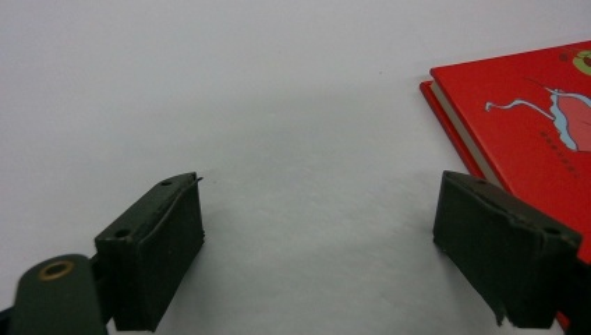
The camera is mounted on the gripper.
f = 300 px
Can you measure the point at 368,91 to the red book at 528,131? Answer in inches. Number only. 2.4
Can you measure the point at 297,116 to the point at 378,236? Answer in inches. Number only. 2.2
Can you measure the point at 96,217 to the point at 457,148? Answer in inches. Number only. 5.3
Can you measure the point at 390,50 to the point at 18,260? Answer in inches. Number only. 6.6
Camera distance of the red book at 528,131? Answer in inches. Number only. 4.2
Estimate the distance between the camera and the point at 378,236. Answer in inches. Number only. 4.0
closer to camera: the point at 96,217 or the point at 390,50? point at 96,217
